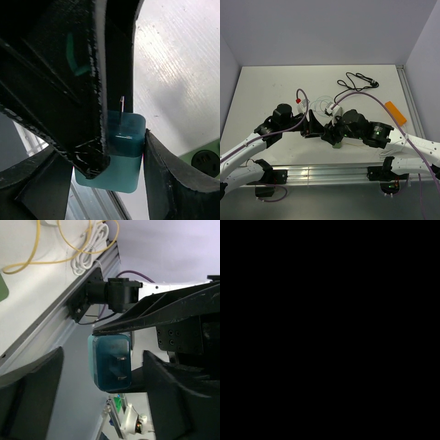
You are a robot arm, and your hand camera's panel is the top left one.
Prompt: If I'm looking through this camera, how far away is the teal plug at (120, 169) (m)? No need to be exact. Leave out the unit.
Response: 0.13

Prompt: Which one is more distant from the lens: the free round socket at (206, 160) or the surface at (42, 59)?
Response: free round socket at (206, 160)

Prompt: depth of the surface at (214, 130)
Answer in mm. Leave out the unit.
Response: 325

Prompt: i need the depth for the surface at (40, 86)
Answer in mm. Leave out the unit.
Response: 91

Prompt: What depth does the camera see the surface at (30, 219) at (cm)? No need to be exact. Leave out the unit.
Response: 8

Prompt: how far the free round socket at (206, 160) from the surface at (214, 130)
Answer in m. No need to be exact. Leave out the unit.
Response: 0.05

